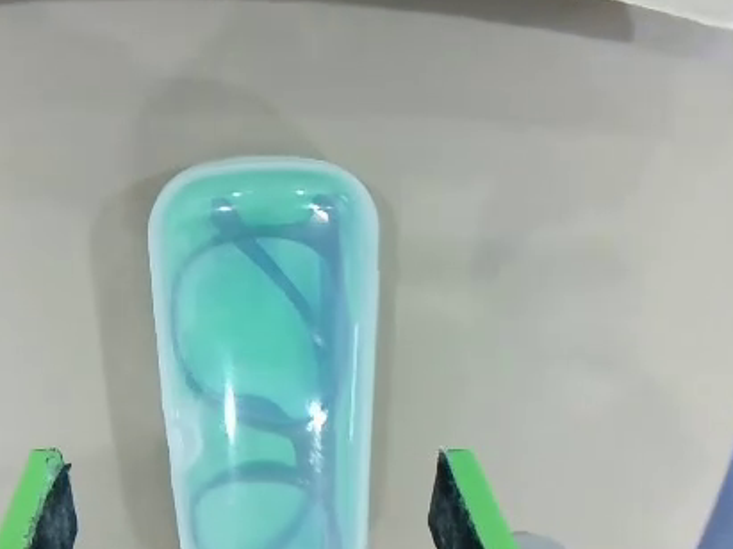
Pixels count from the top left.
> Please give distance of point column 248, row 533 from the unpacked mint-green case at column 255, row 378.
0.057 m
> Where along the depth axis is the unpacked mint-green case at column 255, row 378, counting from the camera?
0.187 m
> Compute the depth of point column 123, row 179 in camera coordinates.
0.172 m
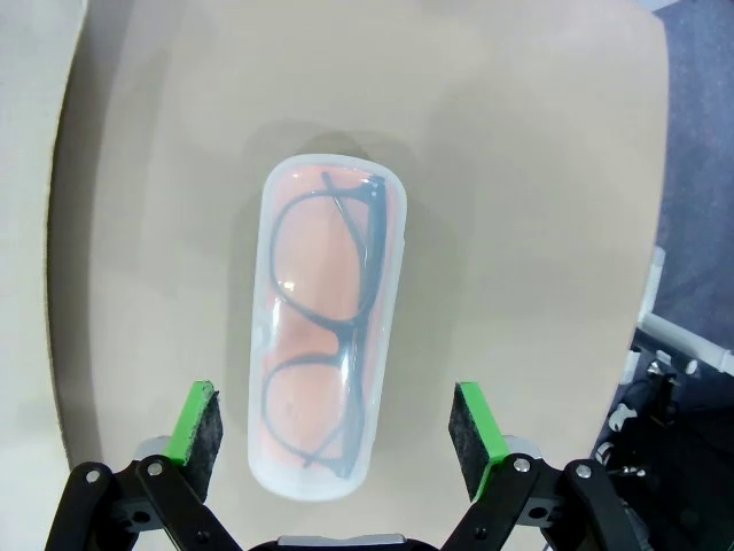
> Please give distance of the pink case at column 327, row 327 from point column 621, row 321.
0.175 m
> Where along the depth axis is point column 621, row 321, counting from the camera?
0.221 m
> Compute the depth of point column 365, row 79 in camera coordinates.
0.178 m
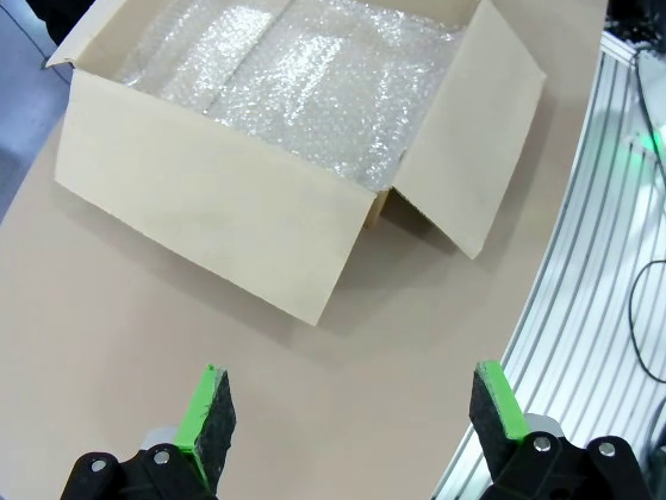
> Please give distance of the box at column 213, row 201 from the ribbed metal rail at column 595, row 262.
0.530 m
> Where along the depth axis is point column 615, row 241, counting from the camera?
0.565 m
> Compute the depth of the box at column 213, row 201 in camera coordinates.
0.373 m
